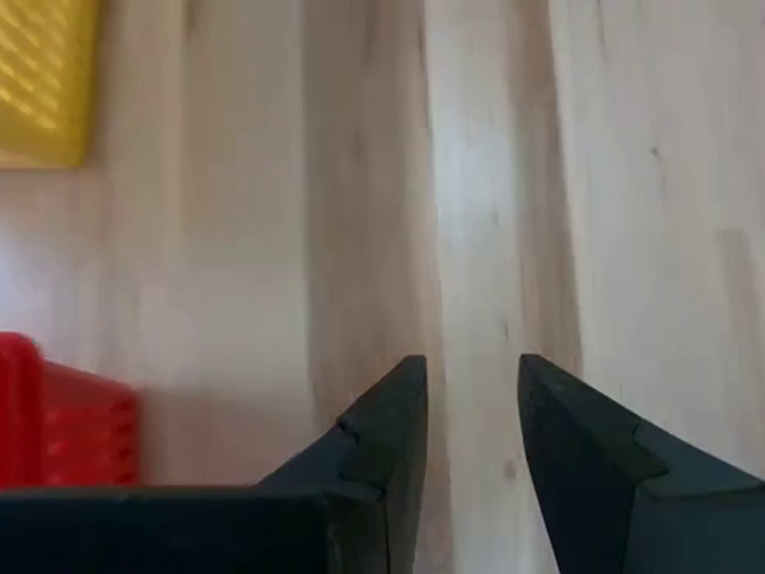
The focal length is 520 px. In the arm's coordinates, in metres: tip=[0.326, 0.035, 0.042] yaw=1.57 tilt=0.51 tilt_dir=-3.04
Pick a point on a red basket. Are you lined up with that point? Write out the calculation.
Red basket: pixel (24, 421)
Spot straight below the gripper: (473, 380)
Gap right in the image ≈ -0.097 m
Gap up in the image ≈ -0.008 m
Image right, in the arm's axes = (cos(yaw), sin(yaw)) = (cos(1.57), sin(1.57)) = (0.001, 1.000)
Image up, in the arm's axes = (-sin(yaw), cos(yaw)) = (-1.000, 0.001)
Move = gap right × image right + gap up × image up = -0.097 × (0.001, 1.000) + (-0.008) × (-1.000, 0.001) = (0.008, -0.097) m
New position = tip + move = (0.326, 0.035) + (0.008, -0.097) = (0.334, -0.062) m
Distance to move = √(0.008² + (-0.097)²) = 0.097 m
Lined up (within 0.02 m)? 0.097 ≥ 0.02, so no
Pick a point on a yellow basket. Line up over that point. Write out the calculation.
Yellow basket: pixel (3, 48)
Spot straight below the gripper: (473, 380)
Gap right in the image ≈ -0.132 m
Gap up in the image ≈ 0.094 m
Image right, in the arm's axes = (cos(yaw), sin(yaw)) = (cos(1.57), sin(1.57)) = (0.001, 1.000)
Image up, in the arm's axes = (-sin(yaw), cos(yaw)) = (-1.000, 0.001)
Move = gap right × image right + gap up × image up = -0.132 × (0.001, 1.000) + 0.094 × (-1.000, 0.001) = (-0.094, -0.132) m
New position = tip + move = (0.326, 0.035) + (-0.094, -0.132) = (0.232, -0.097) m
Distance to move = √((-0.094)² + (-0.132)²) = 0.162 m
Lined up to begin with (within 0.02 m)? 0.162 ≥ 0.02, so no
